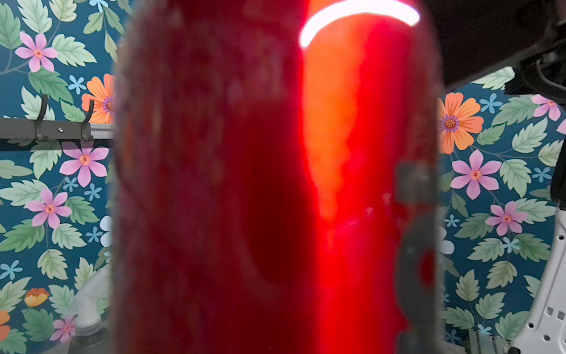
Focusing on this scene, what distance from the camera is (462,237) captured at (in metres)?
0.670

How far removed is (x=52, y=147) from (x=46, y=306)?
0.293 m

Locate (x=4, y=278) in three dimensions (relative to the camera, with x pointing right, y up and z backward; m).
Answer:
(-0.491, -0.168, -0.499)

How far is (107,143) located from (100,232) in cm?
18.4

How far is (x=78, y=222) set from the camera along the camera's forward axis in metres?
0.599

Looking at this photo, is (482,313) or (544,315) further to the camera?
(482,313)

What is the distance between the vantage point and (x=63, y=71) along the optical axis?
542mm

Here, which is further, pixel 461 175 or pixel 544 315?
pixel 461 175

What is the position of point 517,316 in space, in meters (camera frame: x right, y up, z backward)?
(0.522, -0.293, -0.641)

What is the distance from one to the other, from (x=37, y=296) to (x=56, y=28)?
465 millimetres

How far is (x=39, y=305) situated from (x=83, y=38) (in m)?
0.484

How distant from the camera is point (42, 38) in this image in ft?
1.673

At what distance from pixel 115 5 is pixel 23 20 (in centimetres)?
16.5

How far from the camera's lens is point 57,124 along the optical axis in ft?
1.705

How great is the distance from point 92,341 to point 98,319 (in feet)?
0.089

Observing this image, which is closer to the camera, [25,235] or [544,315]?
[544,315]

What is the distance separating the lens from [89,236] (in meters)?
0.622

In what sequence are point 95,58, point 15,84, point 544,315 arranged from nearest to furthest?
point 544,315, point 15,84, point 95,58

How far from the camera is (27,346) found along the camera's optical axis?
533 mm

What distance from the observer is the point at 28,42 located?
495 mm

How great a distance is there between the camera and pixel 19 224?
515mm

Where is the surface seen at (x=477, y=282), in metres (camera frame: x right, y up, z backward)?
(0.447, -0.230, -0.667)

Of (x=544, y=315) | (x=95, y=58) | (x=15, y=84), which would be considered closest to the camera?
(x=544, y=315)
